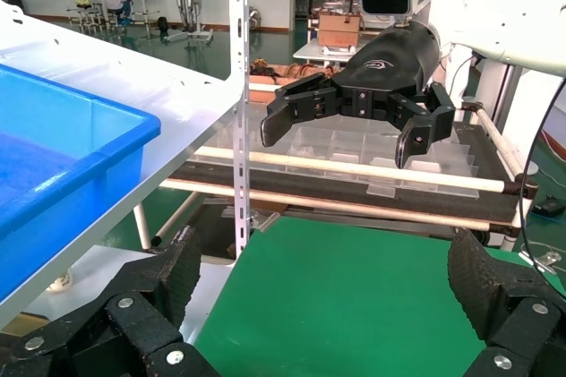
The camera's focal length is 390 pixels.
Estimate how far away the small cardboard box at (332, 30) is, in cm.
337.0
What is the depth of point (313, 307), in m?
0.634
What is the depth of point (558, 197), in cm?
252.2
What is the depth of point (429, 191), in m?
0.976
